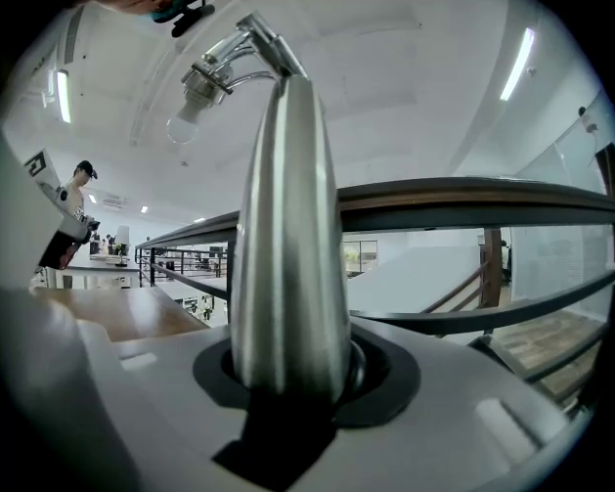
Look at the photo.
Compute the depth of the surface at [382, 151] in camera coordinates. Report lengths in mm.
3075 millimeters
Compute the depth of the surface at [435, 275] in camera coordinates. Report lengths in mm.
1284 millimeters
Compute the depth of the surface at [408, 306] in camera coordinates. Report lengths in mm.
1369 millimeters
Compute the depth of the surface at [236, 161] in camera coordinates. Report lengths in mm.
3642 millimeters
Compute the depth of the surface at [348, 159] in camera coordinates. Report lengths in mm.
3609 millimeters
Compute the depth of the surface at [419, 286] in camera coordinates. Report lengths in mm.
1347 millimeters
